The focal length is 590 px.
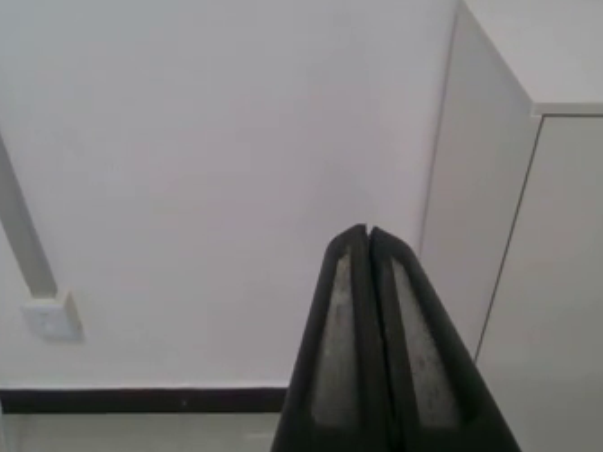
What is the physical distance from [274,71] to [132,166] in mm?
231

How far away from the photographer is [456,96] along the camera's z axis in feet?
2.211

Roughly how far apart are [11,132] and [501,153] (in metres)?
0.599

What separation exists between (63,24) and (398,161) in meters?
0.432

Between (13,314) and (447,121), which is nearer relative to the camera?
(447,121)

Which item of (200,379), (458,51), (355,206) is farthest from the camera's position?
(200,379)

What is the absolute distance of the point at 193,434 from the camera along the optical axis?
108.0 centimetres

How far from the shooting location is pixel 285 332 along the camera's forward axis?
3.264 ft

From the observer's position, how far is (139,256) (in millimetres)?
891

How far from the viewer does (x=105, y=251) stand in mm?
887

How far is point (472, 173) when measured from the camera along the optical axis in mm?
607

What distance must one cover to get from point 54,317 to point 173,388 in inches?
10.30

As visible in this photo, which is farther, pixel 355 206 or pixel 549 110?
pixel 355 206

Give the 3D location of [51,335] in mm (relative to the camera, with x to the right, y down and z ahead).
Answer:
(-405, 179, 960)

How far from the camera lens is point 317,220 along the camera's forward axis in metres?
0.851

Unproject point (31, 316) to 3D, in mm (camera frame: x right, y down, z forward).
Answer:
(-425, 142, 935)

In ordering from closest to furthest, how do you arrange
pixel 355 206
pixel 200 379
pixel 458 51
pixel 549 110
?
pixel 549 110 → pixel 458 51 → pixel 355 206 → pixel 200 379

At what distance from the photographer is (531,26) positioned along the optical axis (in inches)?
22.48

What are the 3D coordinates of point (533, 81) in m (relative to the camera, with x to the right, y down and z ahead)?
(0.179, -0.111, 0.460)

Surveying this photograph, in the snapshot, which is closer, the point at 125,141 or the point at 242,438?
the point at 125,141

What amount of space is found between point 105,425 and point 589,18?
1008 millimetres

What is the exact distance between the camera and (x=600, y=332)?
1.928ft

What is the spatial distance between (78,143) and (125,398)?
53.1 centimetres
